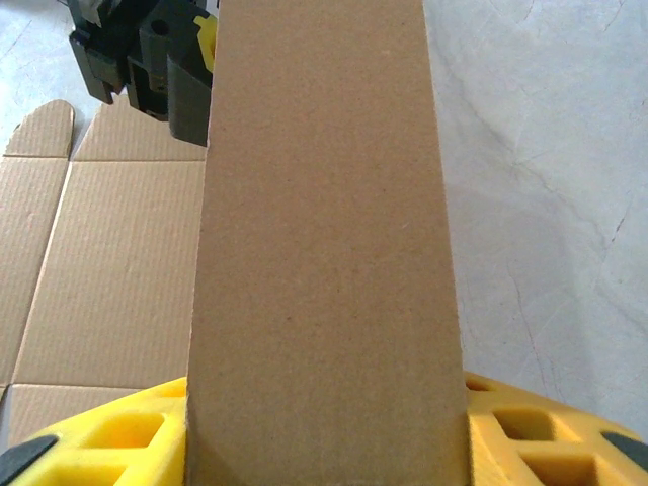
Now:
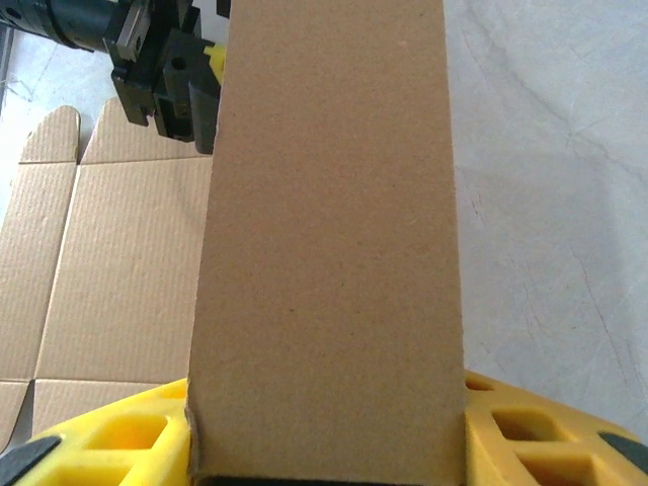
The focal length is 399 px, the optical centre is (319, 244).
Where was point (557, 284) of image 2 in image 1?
[492, 300]
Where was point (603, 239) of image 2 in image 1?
[537, 262]
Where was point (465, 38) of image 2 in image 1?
hidden
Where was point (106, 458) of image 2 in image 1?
on the gripper
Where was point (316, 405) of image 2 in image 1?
moved
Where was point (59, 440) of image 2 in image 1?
on the gripper
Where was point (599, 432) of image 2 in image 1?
on the gripper
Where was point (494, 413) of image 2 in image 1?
on the gripper
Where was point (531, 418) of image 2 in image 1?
on the gripper
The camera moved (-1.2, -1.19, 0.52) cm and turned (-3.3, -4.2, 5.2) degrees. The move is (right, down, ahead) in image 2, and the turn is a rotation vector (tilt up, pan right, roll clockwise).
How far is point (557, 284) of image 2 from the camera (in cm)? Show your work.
In image 1: (492, 300)
Lens distortion: small
With the camera's turn undone = (492, 300) rotated by (3.3, 4.2, -5.2) degrees = (530, 261)
Shift in x = 530 - 557 = -27 px
Pixels from centre = 530 - 319 = 211 px
Depth = (focal length · move right - pixels from centre · move ahead) / shift = (399 · (-1.2) - 211 · 0.52) / (-27) = (-478.8 - 109.72) / (-27) = -588.52 / (-27) = 21.8 cm
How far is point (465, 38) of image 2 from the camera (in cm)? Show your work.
In image 1: hidden, so can't triangulate
Depth ≈ 25.8 cm
